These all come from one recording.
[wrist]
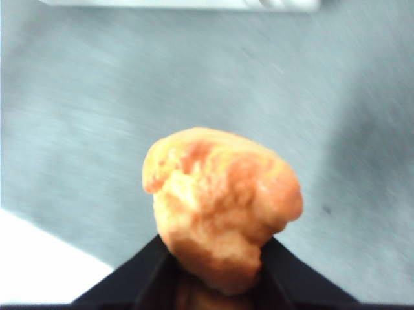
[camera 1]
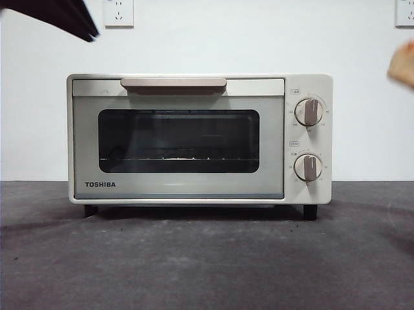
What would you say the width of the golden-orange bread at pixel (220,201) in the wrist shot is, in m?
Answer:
0.045
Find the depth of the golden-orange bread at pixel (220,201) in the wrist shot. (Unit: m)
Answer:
0.078
